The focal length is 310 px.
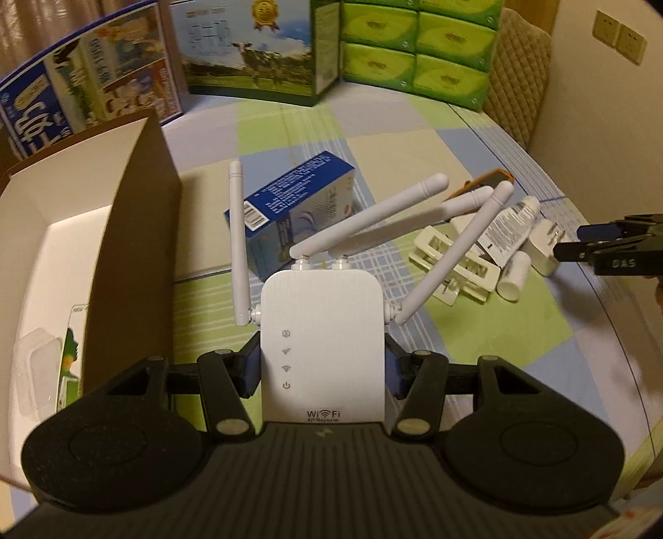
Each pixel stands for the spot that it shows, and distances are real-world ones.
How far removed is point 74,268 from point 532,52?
1.045m

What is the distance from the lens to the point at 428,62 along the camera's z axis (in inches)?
16.75

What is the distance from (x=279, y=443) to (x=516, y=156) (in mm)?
508

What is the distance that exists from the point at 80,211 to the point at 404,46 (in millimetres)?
563

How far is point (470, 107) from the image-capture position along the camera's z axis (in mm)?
465

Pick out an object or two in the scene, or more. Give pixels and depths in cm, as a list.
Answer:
- open box (136, 232): 20.5 cm
- repeater (321, 353): 12.6 cm
- bed (289, 137): 40.6 cm

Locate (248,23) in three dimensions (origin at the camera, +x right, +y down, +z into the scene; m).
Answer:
(-0.116, -0.364, 0.354)

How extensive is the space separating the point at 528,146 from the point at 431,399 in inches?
43.40

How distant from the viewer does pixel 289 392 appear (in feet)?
0.401

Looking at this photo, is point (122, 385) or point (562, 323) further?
point (562, 323)

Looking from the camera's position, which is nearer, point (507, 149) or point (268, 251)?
point (268, 251)

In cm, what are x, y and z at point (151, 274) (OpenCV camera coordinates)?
(-14.1, 0.8, 22.4)

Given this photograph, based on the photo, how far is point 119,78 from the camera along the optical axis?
1.060ft

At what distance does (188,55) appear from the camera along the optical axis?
430 millimetres

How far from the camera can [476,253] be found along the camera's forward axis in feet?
0.877

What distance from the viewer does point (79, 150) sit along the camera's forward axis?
0.842ft

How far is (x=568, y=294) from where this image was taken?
0.265 meters

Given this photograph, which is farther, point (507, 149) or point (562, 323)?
point (507, 149)
